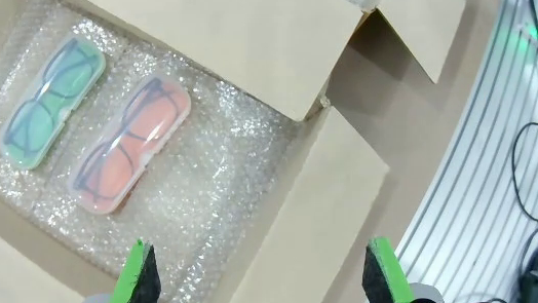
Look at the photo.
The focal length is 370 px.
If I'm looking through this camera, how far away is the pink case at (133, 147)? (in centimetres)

39.4

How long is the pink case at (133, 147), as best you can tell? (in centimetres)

17.3

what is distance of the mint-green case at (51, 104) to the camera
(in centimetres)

39.3

